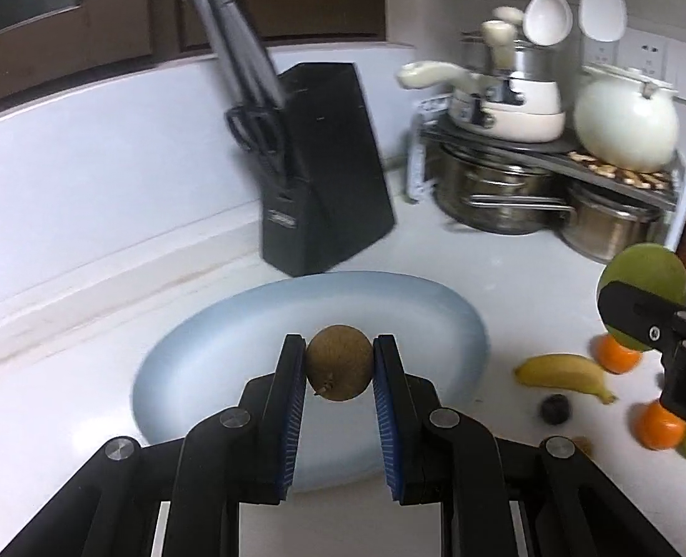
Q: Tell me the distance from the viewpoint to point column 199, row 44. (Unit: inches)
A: 15.3 in
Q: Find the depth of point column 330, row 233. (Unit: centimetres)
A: 42.9 cm
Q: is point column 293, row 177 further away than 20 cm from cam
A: yes
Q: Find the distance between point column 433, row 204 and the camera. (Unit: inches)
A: 23.9 in
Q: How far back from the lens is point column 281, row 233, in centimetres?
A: 43.0 cm
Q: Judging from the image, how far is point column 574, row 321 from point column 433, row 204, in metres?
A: 0.315 m
